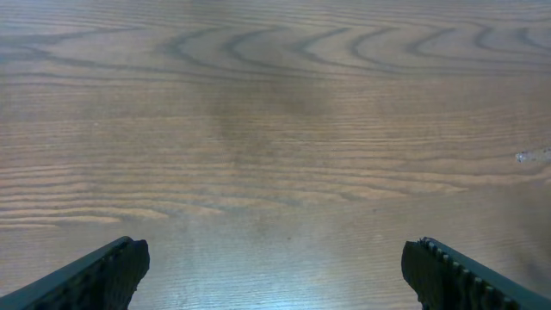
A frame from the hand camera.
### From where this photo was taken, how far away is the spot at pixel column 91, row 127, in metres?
Roughly 0.385 metres from the viewpoint.

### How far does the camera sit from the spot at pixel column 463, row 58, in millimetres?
Depth: 487 millimetres.

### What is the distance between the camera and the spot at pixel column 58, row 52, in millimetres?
Somewhere near 403 millimetres.

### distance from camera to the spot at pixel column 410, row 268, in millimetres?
Depth: 91 millimetres.

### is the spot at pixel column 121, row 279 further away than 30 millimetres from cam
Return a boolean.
true

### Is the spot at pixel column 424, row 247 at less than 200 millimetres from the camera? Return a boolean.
true

